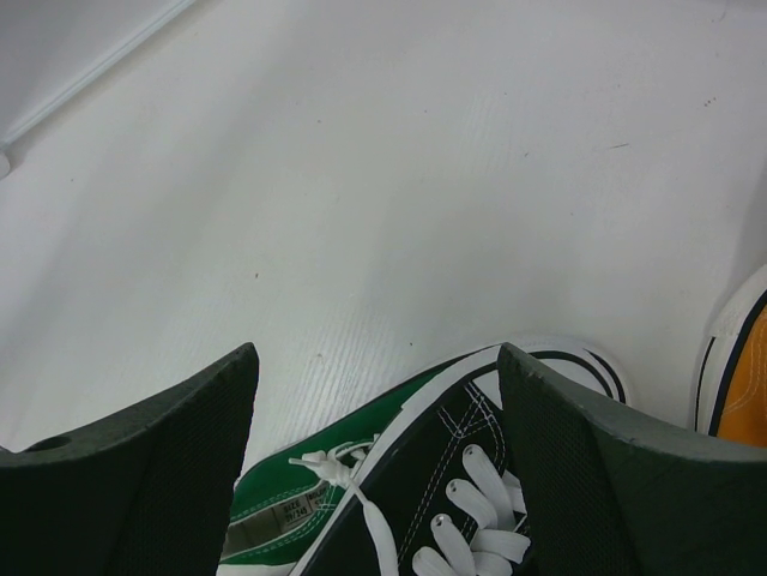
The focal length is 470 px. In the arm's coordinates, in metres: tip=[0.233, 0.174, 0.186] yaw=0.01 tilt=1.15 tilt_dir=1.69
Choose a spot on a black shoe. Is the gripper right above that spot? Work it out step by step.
Black shoe: pixel (479, 480)
Where the gripper would land: (424, 379)
Error right in the picture ≈ 0.027 m
Error up in the picture ≈ -0.045 m
Picture right, in the arm's axes = (cos(yaw), sin(yaw)) = (cos(0.01), sin(0.01)) = (1.000, 0.010)
Picture up, in the arm's axes = (-sin(yaw), cos(yaw)) = (-0.010, 1.000)
Move = error right * picture right + error up * picture up = 0.027 * (1.000, 0.010) + (-0.045) * (-0.010, 1.000) = (0.027, -0.045) m
Target = tip + move = (0.233, 0.174) + (0.027, -0.045) = (0.260, 0.129) m
Distance to move = sqrt(0.027^2 + (-0.045)^2) = 0.052 m
Lined up (within 0.02 m)? 0.052 >= 0.02, so no
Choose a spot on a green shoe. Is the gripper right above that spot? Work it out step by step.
Green shoe: pixel (312, 499)
Where the gripper would land: (424, 379)
Error right in the picture ≈ -0.071 m
Error up in the picture ≈ -0.064 m
Picture right, in the arm's axes = (cos(yaw), sin(yaw)) = (cos(0.01), sin(0.01)) = (1.000, 0.010)
Picture up, in the arm's axes = (-sin(yaw), cos(yaw)) = (-0.010, 1.000)
Move = error right * picture right + error up * picture up = -0.071 * (1.000, 0.010) + (-0.064) * (-0.010, 1.000) = (-0.070, -0.065) m
Target = tip + move = (0.233, 0.174) + (-0.070, -0.065) = (0.163, 0.109) m
Distance to move = sqrt((-0.070)^2 + (-0.065)^2) = 0.096 m
Lined up (within 0.02 m)? 0.096 >= 0.02, so no
